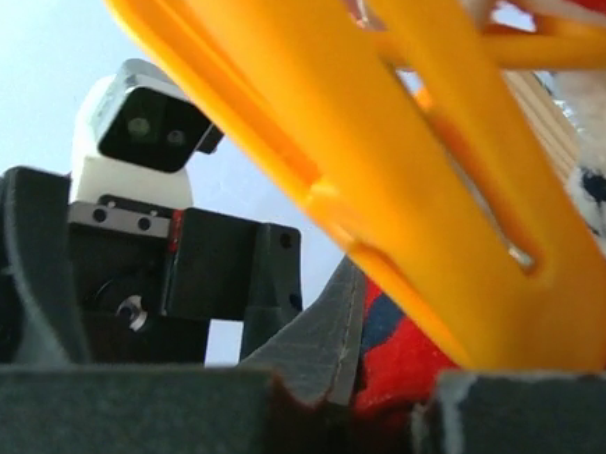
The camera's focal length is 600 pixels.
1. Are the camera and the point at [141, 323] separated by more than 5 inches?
Yes.
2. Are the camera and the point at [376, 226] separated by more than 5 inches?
No.
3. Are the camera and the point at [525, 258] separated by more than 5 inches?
No.
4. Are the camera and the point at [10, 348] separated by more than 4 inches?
Yes.
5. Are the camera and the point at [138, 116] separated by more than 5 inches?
Yes.
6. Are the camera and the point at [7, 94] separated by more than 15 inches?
Yes.
